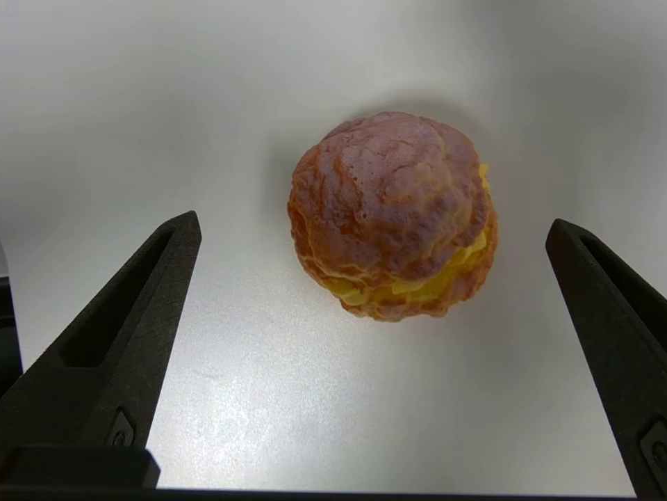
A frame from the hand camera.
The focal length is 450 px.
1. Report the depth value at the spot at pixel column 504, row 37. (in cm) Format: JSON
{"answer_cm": 19.1}
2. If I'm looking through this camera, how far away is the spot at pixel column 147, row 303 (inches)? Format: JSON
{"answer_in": 3.4}
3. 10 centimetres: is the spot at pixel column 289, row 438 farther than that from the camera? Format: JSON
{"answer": true}
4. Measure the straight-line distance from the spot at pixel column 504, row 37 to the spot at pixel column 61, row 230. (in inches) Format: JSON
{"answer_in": 8.2}
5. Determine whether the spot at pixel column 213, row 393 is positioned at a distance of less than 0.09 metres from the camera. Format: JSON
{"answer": false}
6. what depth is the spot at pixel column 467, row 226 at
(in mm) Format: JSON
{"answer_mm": 142}
